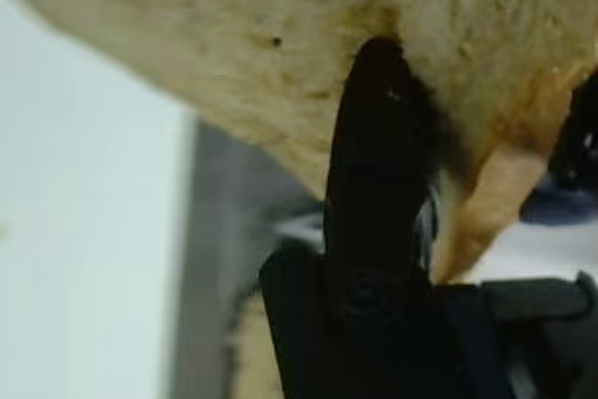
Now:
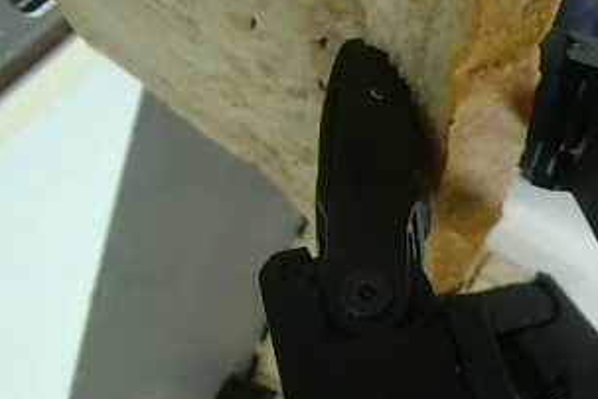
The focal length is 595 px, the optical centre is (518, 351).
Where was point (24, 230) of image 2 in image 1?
[114, 198]
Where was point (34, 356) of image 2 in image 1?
[128, 356]
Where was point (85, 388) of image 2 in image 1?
out of view
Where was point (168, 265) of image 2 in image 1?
hidden
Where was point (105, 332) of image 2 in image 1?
out of view
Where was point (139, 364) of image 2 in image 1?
out of view
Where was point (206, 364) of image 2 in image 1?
out of view
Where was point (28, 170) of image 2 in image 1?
[114, 128]
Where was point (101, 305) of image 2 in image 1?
out of view
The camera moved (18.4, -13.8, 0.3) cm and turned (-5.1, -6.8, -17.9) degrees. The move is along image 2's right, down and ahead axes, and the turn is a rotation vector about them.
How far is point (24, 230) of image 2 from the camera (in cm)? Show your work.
Match in image 1: (114, 198)
Lens distortion: small
With the camera's turn undone = (114, 198) rotated by (5.1, 6.8, 17.9) degrees = (268, 49)
Disparity in x = 268 - 24 = 244 px
Pixels from centre = 268 - 518 = -250 px
Depth = (focal length * move right - pixels from centre * move ahead) / disparity = (595 * 18.4 - (-250) * 0.3) / 244 = (10948 - (-75)) / 244 = 11023 / 244 = 45.2 cm
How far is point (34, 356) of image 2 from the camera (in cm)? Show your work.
Match in image 1: (128, 356)
Lens distortion: small
With the camera's turn undone = (128, 356) rotated by (5.1, 6.8, 17.9) degrees = (241, 202)
Disparity in x = 241 - 34 = 207 px
Pixels from centre = 241 - 518 = -277 px
Depth = (focal length * move right - pixels from centre * move ahead) / disparity = (595 * 18.4 - (-277) * 0.3) / 207 = (10948 - (-83.1)) / 207 = 11031.1 / 207 = 53.3 cm
